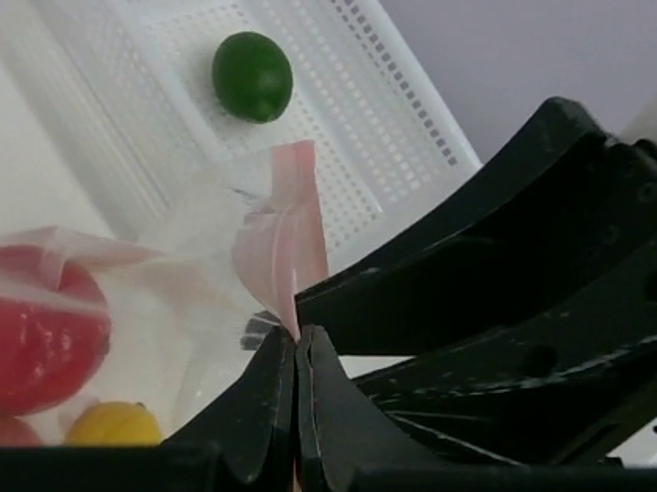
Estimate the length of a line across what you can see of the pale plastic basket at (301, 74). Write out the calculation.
Physical size ≈ 28.0 cm
Opposite edges: (100, 92), (419, 65)
Size in the image = √((419 - 100)² + (92 - 65)²) = 320 px
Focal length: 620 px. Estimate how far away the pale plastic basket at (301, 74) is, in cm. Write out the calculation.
Distance = focal length × physical size / size in the image = 620 × 28.0 / 320 = 54.2 cm
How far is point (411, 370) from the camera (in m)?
0.164
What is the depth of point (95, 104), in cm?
47.6
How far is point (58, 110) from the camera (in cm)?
45.6
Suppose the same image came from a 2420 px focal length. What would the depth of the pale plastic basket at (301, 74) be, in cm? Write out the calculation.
Distance = focal length × physical size / size in the image = 2420 × 28.0 / 320 = 211.8 cm
